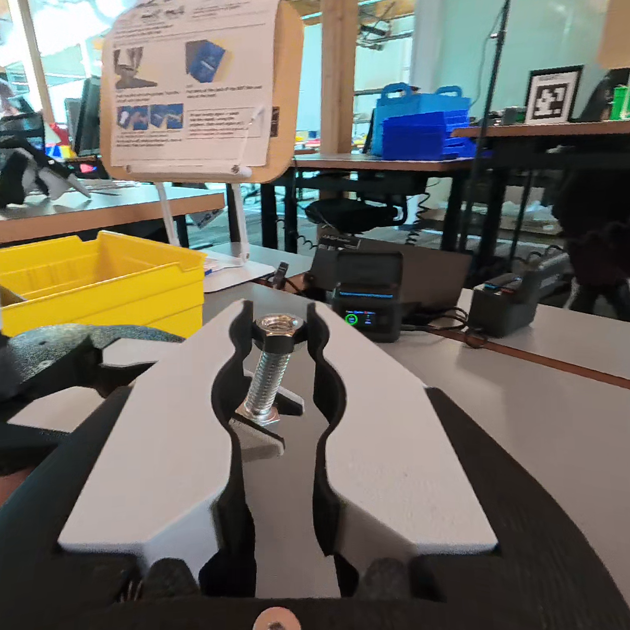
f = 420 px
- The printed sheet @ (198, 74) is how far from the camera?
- 62.9 centimeters
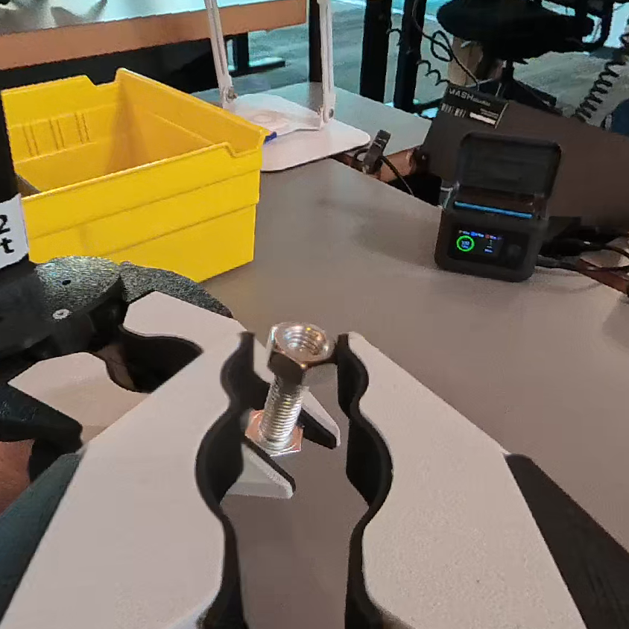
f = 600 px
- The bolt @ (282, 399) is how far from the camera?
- 15.7 centimeters
